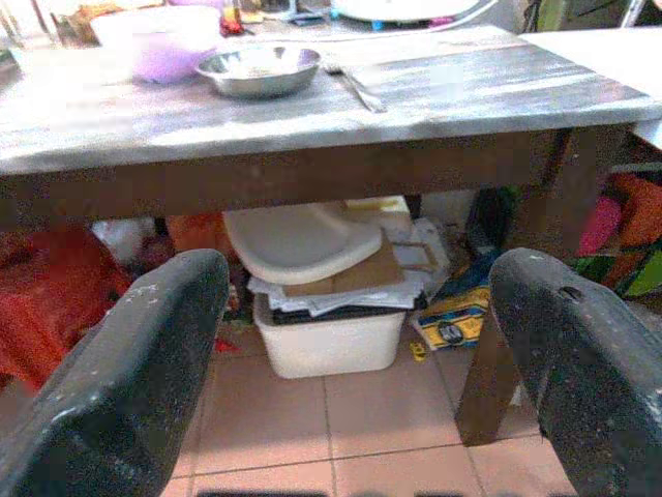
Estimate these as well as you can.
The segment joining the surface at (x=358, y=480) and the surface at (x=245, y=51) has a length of 77 cm.
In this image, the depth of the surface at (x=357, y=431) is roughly 88 cm.
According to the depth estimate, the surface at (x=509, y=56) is 53 cm from the camera.
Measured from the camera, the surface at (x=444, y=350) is 102 cm away.
